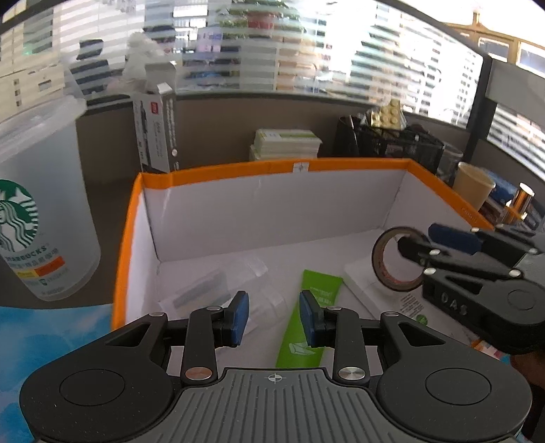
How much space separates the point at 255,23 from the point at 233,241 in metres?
0.315

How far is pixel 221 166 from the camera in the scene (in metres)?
0.208

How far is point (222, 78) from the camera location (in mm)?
347

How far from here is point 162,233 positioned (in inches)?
8.98

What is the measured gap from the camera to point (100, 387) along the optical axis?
45mm

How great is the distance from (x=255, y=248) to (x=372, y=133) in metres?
0.246

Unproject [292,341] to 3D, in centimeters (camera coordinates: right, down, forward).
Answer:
(1.5, 9.2, 18.6)

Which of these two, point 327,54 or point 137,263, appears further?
point 327,54

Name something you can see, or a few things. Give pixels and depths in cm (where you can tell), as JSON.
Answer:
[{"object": "black tape roll", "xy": [391, 265]}, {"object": "green tube", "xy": [321, 286], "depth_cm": 24.0}, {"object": "clear plastic case", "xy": [219, 282]}, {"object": "black carton", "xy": [155, 132], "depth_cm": 30.9}, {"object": "white packet", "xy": [381, 289], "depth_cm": 22.4}]

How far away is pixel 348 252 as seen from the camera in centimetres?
28.7

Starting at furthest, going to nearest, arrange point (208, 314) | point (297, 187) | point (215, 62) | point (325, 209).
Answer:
point (215, 62)
point (325, 209)
point (297, 187)
point (208, 314)

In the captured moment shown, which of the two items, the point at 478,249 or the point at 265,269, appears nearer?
the point at 478,249

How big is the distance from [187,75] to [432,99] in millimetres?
475

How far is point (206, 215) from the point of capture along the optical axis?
0.232m

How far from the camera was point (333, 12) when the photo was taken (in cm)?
30.6

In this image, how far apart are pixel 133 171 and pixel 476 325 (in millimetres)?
461

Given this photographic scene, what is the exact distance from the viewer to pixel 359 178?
0.261 meters

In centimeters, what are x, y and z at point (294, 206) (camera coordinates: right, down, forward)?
(2.2, -1.5, 25.8)
